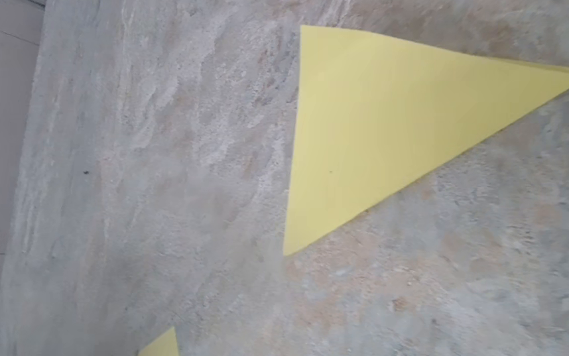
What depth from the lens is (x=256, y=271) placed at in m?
0.33

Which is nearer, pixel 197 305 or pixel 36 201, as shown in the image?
pixel 197 305

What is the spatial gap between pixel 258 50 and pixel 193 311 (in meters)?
0.20

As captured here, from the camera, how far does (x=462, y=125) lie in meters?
0.23

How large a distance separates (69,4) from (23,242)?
0.32m

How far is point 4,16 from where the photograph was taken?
783 millimetres

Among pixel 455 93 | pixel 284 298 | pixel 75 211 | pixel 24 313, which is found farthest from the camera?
pixel 24 313

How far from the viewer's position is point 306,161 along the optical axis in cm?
27.7

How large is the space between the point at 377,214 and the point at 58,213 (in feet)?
1.46

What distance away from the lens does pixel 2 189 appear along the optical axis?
0.74 metres

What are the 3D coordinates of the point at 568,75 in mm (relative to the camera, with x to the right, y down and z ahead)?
(139, -46, 197)

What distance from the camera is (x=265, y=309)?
31.8 centimetres

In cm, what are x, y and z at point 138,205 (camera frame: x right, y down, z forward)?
(-13.5, 2.3, 45.6)

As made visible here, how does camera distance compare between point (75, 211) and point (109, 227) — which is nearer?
point (109, 227)

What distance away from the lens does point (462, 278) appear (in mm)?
223

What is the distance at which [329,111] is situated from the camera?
254 mm

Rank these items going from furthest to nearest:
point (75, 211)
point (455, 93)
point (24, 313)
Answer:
point (24, 313), point (75, 211), point (455, 93)

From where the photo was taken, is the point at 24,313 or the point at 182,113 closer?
the point at 182,113

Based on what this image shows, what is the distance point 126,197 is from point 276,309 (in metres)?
0.23

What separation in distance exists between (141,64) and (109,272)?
0.659 feet

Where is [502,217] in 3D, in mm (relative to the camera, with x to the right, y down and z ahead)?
(110, 19, 212)

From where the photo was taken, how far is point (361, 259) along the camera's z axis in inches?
10.56

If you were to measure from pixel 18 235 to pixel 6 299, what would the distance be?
74 millimetres
